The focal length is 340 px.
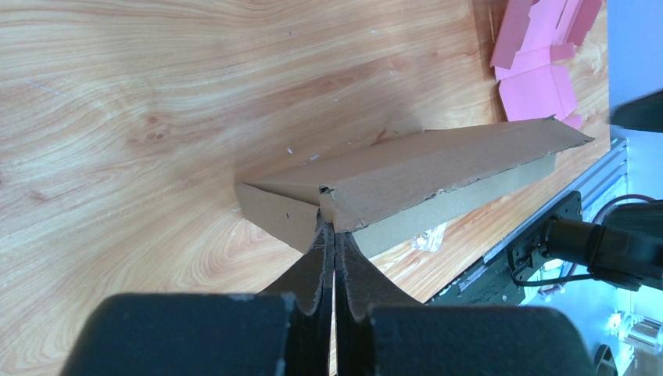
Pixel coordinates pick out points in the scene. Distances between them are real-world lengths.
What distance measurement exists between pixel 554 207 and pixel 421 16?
37.5 centimetres

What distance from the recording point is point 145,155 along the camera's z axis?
0.224m

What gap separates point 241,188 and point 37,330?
0.491 feet

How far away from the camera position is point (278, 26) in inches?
10.25

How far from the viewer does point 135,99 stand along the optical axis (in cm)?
21.7

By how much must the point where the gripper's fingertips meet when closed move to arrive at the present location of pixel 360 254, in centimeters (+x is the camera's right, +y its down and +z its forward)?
(0.9, 0.3, -4.3)

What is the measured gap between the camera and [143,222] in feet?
0.750

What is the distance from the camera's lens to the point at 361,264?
0.324 feet

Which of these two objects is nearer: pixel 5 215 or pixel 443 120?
pixel 5 215

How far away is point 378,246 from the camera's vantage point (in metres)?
0.164

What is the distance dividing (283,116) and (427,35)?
18.1cm

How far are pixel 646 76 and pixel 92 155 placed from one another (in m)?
0.797

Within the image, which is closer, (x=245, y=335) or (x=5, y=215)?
(x=245, y=335)

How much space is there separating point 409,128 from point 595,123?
0.430m

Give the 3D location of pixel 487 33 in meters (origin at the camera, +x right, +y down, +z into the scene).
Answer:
(0.175, -0.184, 0.391)

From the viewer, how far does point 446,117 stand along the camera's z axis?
374 mm

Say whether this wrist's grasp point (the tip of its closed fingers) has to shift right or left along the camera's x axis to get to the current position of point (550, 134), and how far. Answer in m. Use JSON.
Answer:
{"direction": "right", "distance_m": 0.145}

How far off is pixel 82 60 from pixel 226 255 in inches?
6.18

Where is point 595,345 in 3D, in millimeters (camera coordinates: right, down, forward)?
(538, 321, 697)

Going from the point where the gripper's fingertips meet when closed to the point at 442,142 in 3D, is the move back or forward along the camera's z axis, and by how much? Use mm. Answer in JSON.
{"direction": "forward", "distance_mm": 74}

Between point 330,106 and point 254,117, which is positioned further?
point 330,106

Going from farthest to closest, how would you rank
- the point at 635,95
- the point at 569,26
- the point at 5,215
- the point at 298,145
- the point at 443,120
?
1. the point at 635,95
2. the point at 569,26
3. the point at 443,120
4. the point at 298,145
5. the point at 5,215

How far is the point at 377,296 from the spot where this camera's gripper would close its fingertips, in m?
0.075

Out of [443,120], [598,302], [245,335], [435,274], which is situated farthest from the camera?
[598,302]

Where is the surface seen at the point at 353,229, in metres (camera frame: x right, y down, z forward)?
(0.006, 0.015, 0.136)

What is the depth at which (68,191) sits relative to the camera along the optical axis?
8.05 inches

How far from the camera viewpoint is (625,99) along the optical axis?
0.614m
